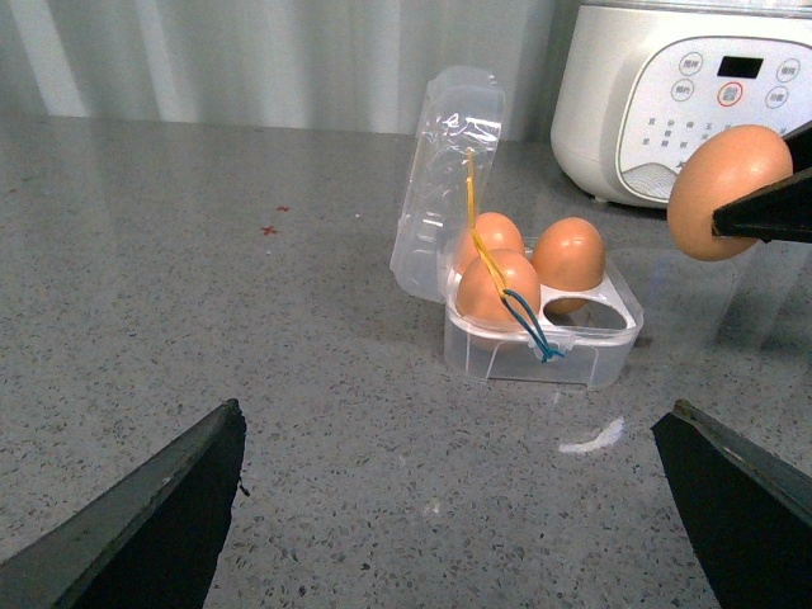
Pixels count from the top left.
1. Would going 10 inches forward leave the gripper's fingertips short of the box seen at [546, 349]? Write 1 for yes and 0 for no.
0
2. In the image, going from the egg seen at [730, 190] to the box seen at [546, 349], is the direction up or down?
down
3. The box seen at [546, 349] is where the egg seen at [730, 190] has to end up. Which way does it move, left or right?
left
